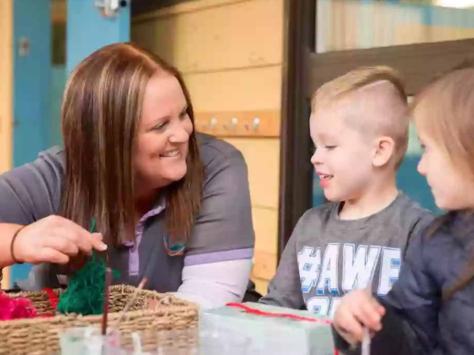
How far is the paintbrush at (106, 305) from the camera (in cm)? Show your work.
Edges: (108, 267), (103, 335)
True size parallel to the image plane ≈ 7.8 cm
Apparent size = sqrt((108 - 103)^2 + (335 - 267)^2) = 68 px
Focal length ≈ 790 px
Distance from the camera = focal length * true size / apparent size = 790 * 7.8 / 68 = 90.6 cm
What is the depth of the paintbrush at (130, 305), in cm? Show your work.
Edges: (146, 277), (115, 326)
True size parallel to the image plane ≈ 8.3 cm
Apparent size = sqrt((146 - 115)^2 + (326 - 277)^2) = 58 px
Distance from the camera = focal length * true size / apparent size = 790 * 8.3 / 58 = 113.1 cm
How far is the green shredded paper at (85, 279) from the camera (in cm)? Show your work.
Edges: (95, 250), (95, 314)
True size parallel to the image plane ≈ 8.5 cm
Apparent size = 314 - 250 = 64 px
Distance from the camera = focal length * true size / apparent size = 790 * 8.5 / 64 = 104.9 cm
